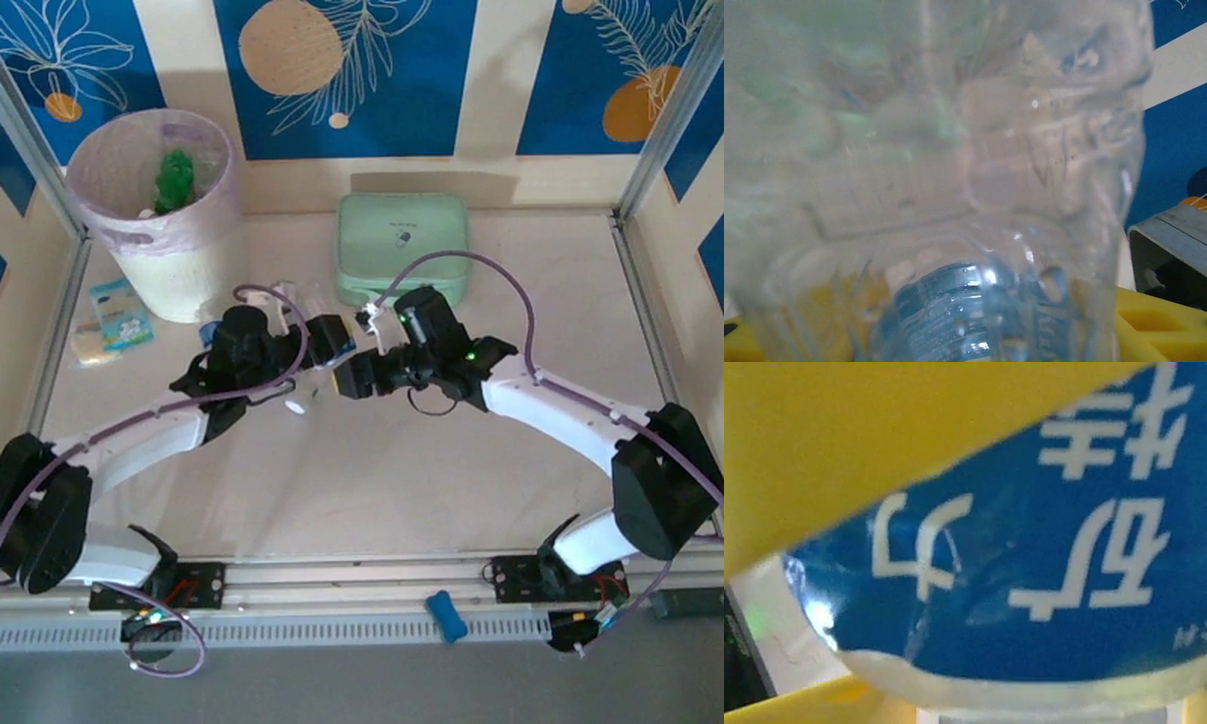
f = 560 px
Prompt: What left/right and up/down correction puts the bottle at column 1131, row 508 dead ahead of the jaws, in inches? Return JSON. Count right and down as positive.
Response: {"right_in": 0.3, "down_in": -1.7}

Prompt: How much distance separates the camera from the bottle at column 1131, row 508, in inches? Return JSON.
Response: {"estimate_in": 2.3}

